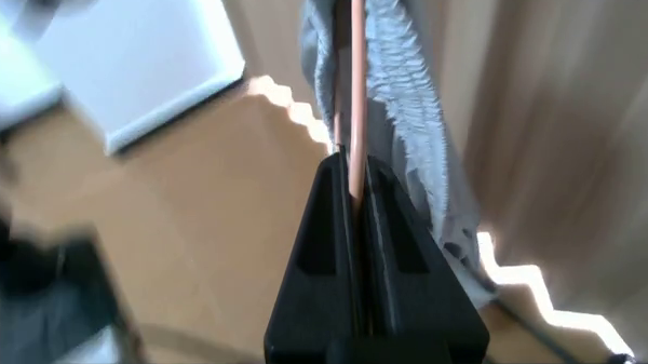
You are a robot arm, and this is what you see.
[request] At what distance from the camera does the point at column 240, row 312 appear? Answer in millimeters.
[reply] approx. 1168 mm
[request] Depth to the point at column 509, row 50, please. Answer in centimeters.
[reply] approx. 61.4 cm
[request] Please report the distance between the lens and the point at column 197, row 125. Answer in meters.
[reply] approx. 1.826 m
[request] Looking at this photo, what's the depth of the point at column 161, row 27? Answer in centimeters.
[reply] approx. 165.2 cm
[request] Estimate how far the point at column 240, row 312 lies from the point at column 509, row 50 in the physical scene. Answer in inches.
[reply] approx. 41.7 in
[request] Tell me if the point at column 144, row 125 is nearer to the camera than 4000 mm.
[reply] yep
